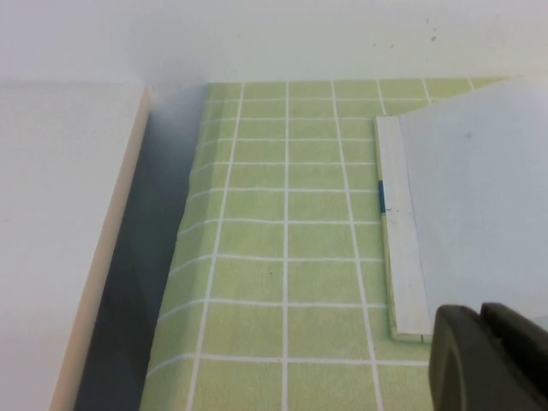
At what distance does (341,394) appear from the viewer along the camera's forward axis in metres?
0.280

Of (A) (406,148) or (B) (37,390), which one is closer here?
(B) (37,390)

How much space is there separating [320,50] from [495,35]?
182 mm

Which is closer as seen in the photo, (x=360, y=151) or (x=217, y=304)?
(x=217, y=304)

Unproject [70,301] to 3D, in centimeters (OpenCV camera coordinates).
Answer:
(-13.2, 5.9, 34.3)

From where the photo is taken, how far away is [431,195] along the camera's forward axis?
39.6 centimetres

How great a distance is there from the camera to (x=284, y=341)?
307 mm

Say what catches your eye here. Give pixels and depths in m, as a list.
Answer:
- white board (60, 241): 0.390 m

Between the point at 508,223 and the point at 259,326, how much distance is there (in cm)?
18.0

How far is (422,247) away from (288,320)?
0.110 metres

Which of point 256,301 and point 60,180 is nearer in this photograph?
point 256,301

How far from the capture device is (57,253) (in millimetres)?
379

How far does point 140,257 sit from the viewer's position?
77.1 cm

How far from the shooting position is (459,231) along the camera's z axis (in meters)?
0.359

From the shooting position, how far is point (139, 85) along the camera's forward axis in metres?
0.588

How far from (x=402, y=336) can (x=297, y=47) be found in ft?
1.166

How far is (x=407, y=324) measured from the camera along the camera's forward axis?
12.32 inches

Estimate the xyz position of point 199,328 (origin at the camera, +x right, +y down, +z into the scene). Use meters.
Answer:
(-0.043, 0.071, 0.315)
